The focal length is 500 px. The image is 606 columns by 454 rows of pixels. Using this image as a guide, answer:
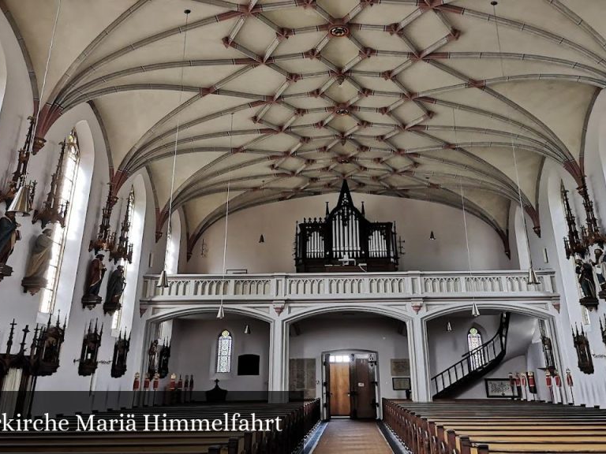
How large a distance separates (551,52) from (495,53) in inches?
47.4

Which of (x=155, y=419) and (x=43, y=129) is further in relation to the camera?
(x=43, y=129)

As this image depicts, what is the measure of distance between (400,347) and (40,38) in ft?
52.8

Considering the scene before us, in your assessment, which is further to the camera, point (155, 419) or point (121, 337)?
point (121, 337)

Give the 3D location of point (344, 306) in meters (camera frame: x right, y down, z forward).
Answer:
(1.38, 2.62, 16.39)

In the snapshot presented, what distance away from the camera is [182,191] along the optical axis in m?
17.6

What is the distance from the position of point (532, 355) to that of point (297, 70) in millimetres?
14017

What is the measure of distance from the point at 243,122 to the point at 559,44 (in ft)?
29.1

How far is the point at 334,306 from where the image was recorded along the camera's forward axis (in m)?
16.4

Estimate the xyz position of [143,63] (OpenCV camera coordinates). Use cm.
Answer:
(-363, -374, 1157)

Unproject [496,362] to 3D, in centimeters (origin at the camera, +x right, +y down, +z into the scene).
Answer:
(743, 519, 1871)

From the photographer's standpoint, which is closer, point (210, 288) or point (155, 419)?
point (155, 419)

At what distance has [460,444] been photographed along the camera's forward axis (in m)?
4.55

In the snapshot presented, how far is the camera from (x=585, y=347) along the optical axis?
1367 centimetres

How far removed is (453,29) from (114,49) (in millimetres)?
7407

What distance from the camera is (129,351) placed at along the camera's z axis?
15.7m

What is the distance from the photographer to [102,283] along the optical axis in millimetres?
14118

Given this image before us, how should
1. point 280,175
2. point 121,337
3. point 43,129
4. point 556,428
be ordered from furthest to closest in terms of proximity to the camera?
1. point 280,175
2. point 121,337
3. point 43,129
4. point 556,428

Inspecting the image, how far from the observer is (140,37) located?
10791 mm

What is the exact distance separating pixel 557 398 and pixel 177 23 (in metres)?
15.3

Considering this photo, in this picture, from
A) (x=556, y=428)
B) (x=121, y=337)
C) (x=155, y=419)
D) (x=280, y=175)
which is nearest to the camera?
(x=556, y=428)

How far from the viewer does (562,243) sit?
50.3ft

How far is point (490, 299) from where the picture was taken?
1596 cm
